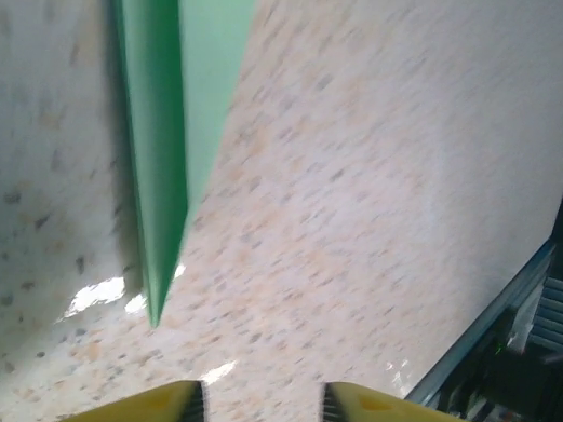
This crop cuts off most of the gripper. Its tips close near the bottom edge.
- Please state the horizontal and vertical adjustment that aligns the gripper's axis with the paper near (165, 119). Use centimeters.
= left 2.5, then up 5.4
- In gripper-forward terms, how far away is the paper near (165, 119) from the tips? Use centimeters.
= 3.9
